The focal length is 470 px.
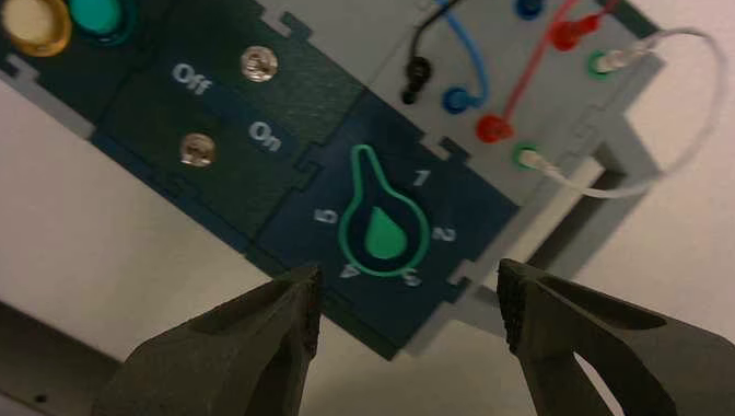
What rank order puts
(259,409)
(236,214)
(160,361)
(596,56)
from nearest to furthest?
(160,361) < (259,409) < (596,56) < (236,214)

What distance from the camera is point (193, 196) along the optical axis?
247 millimetres

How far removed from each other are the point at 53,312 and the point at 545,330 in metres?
0.385

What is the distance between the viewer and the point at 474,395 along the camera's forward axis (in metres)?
0.350

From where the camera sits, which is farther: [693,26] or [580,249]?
[693,26]

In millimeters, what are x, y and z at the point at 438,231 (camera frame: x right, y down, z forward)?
(37, 12, 241)

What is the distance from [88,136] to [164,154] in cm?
4.1

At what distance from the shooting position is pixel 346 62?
22.8 centimetres

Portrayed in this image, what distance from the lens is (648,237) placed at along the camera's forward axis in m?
0.321

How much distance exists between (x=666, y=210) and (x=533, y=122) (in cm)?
16.2

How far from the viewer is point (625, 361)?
0.078m

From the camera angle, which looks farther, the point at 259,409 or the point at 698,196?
the point at 698,196

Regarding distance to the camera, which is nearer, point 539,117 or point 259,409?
point 259,409

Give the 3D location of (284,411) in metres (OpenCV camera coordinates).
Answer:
(-0.019, 0.047, 0.109)

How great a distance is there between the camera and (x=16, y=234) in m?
0.353

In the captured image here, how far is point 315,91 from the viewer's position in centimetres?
23.1

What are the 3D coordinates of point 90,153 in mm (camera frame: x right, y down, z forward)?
(-196, -39, 334)

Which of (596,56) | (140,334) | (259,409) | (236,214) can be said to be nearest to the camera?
(259,409)

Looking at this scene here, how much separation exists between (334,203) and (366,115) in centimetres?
4.8

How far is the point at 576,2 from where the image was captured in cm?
21.5

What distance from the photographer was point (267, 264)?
0.823 feet

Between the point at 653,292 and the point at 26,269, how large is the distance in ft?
1.524
